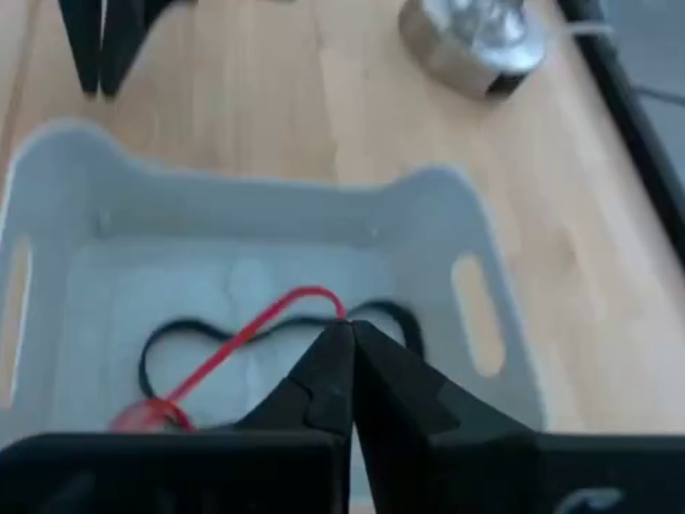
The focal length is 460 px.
delta depth point 660,57 vs point 368,207 in cm?
Answer:
~199.7 cm
Tell me the distance from the viewpoint to point 126,187. (Unit: cm)
Answer:
~18.0 cm
how far away is point 511,94 from the camera in this shot
(Unit: cm)
Answer:
~39.1 cm
Quick sanity check: point 214,150 more than 10 cm out from the camera? Reply YES or NO.
Answer:
YES
Between point 511,94 and point 371,336, what's the distance in cm?
Answer:
~35.7 cm
camera to point 371,336 distance pls
(Unit: cm)
Answer:
~9.4 cm
